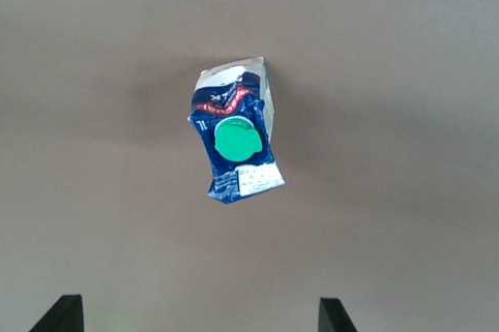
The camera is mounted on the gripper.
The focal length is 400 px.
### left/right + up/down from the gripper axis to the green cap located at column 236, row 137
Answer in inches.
0.6 in right, 2.5 in up

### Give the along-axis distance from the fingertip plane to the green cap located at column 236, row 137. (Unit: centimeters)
approximately 13.9 cm

